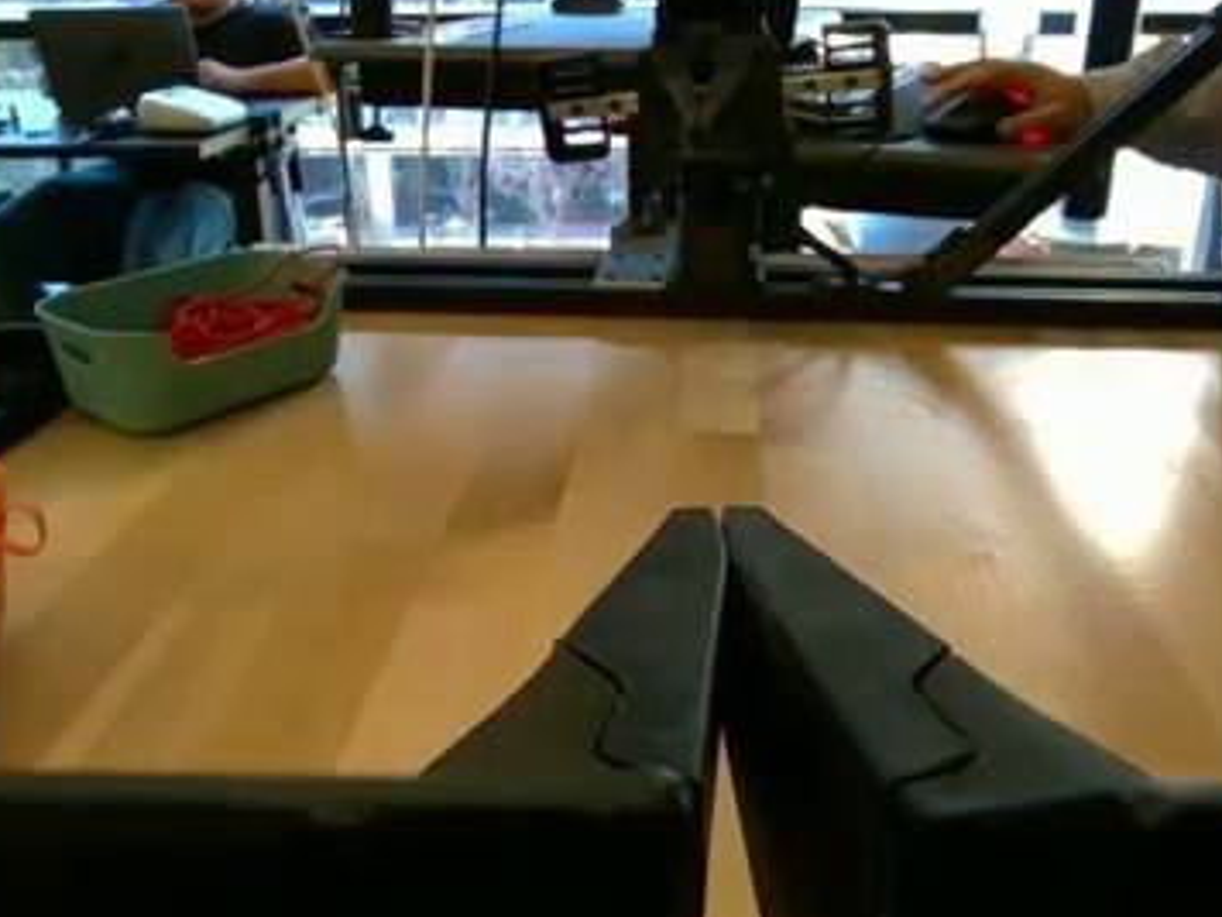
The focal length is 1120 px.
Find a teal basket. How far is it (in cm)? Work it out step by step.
Position in the image: (149, 396)
Opposite edges: (64, 374), (337, 306)
Apparent span = √((337 − 64)² + (374 − 306)²) = 281 px
Actual span ≈ 14.5 cm
Depth = focal length × actual span / apparent span = 1120 × 14.5 / 281 = 57.8 cm
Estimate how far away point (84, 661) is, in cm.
38.7
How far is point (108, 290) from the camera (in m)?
0.615
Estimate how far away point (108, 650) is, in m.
0.393
